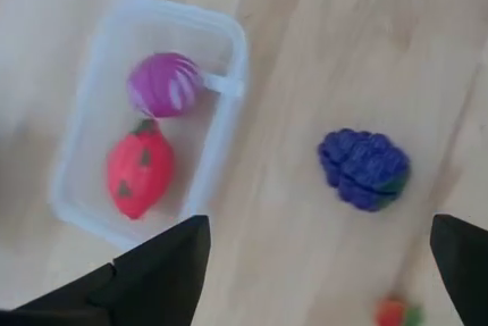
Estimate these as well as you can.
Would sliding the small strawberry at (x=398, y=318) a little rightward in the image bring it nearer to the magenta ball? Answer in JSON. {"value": "no"}
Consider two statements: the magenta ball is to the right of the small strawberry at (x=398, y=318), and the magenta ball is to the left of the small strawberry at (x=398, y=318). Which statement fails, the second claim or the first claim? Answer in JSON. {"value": "the first claim"}
